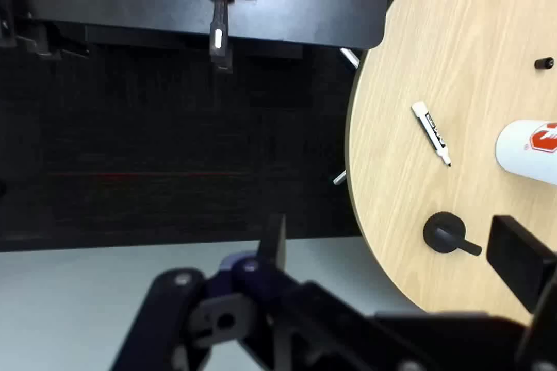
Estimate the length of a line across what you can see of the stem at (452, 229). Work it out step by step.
True span ≈ 6.1 cm
Endpoints: (451, 251), (453, 214)
Span in the image = √((453 - 451)² + (251 - 214)²) = 37 px
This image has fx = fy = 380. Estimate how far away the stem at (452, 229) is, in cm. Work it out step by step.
Distance from the camera = focal length × true span / span in the image = 380 × 6.1 / 37 = 62.6 cm
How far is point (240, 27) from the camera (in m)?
0.42
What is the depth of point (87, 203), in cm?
120.8
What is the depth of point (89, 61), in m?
1.12
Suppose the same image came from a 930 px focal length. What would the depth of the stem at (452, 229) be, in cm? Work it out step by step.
Distance from the camera = focal length × true span / span in the image = 930 × 6.1 / 37 = 153.3 cm
